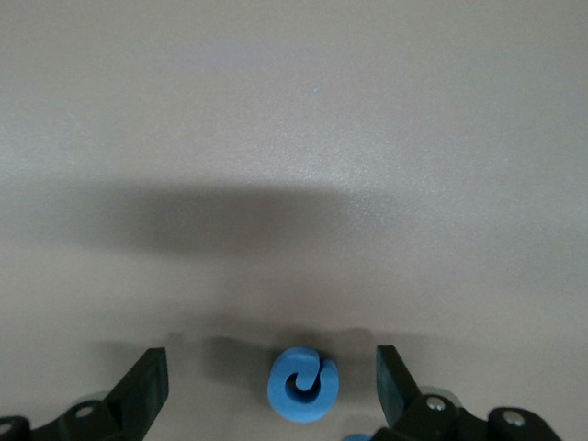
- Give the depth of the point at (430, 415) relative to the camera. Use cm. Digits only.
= 9.9
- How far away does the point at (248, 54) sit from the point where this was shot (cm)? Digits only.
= 15.7
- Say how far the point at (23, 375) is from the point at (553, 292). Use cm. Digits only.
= 24.9
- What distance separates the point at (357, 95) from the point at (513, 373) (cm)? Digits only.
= 14.8
